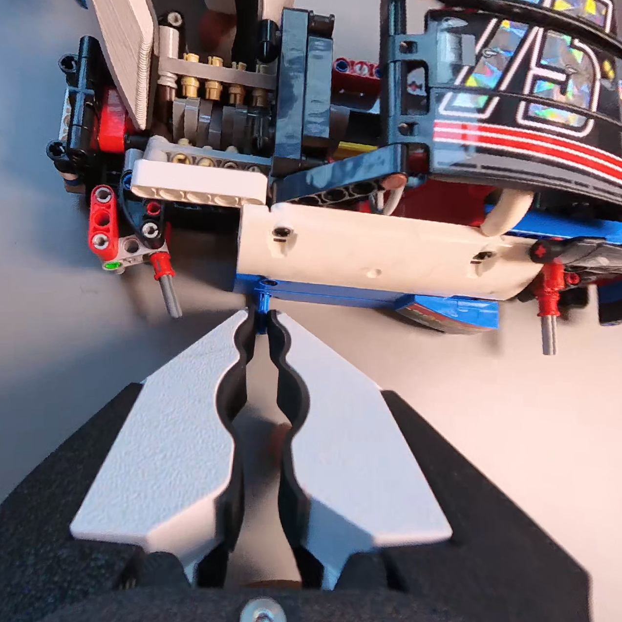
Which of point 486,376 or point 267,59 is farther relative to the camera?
point 486,376

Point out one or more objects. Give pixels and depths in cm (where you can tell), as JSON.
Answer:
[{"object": "blue side rail", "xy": [355, 295], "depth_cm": 15.0}, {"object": "blue pin", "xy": [261, 311]}, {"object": "car", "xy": [380, 163], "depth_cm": 10.8}]

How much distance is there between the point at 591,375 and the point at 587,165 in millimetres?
108

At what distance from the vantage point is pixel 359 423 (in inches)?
3.33

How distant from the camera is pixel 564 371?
183 mm

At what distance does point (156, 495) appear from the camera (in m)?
0.064

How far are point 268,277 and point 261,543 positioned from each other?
0.316 feet

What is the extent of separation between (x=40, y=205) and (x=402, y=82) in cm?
13.3

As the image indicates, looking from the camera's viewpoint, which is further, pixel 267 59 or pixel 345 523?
pixel 267 59

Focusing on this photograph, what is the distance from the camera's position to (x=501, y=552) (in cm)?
6.2

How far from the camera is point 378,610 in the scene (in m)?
0.049

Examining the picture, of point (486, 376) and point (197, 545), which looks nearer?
point (197, 545)

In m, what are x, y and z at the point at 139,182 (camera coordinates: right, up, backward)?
(-0.050, 0.036, -0.111)

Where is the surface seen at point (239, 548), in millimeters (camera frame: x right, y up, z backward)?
(-27, -86, -133)

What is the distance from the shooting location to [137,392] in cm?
8.7

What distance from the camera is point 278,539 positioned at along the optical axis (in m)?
0.137

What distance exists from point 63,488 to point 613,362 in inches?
8.54

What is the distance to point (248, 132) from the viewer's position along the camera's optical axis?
0.436 ft
